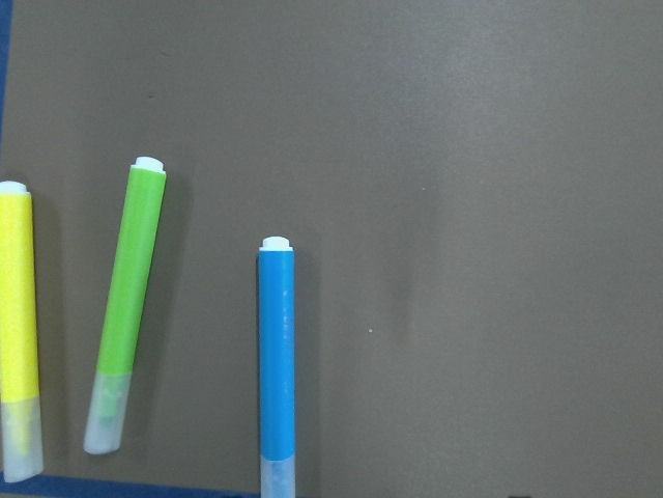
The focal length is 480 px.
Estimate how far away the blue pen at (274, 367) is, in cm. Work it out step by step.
Actual size ≈ 1.5 cm
Endpoints: (260, 367), (294, 367)
Size in the image = 294 − 260 = 34 px
Depth = focal length × actual size / size in the image = 480 × 1.5 / 34 = 21.2 cm
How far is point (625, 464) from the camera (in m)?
0.222
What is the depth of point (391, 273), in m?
0.224
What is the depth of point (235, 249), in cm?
22.4
